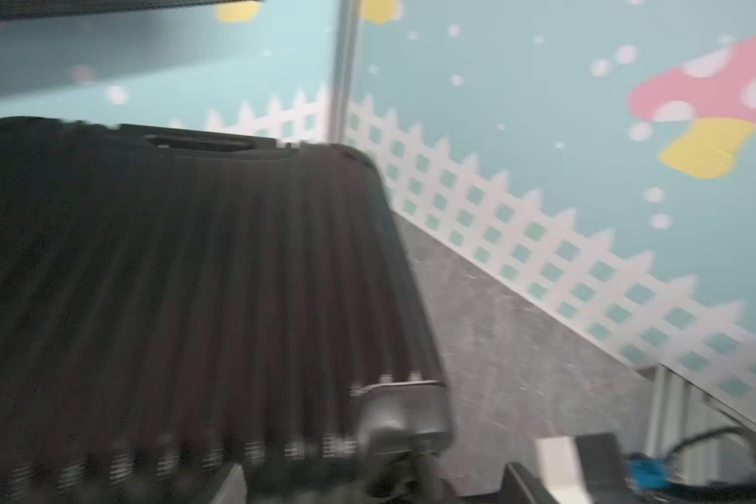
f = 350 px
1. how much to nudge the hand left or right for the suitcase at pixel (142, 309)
left by 15.0 centimetres
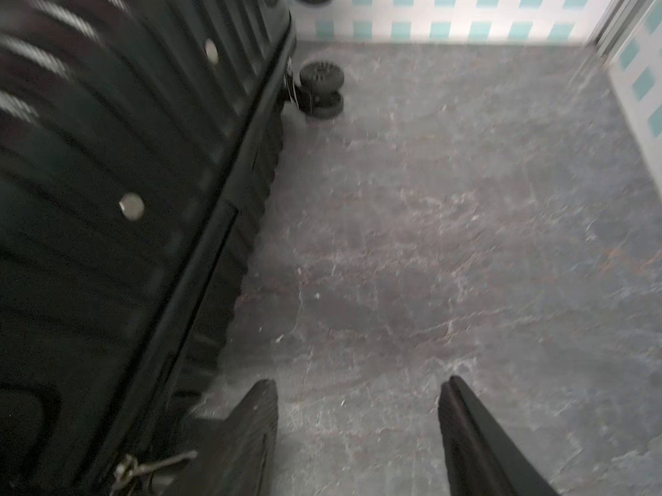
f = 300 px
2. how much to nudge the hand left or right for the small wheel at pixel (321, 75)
left by 4.9 centimetres
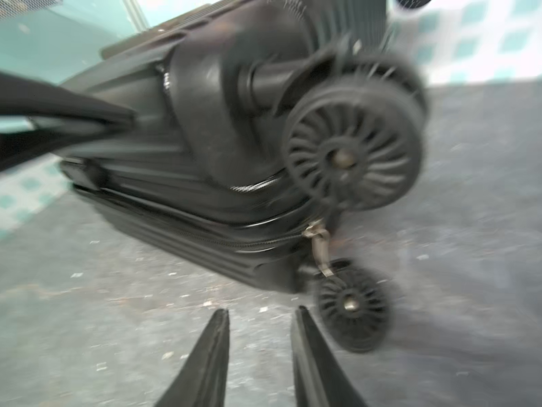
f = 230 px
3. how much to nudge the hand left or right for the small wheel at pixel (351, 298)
right by 7.2 centimetres
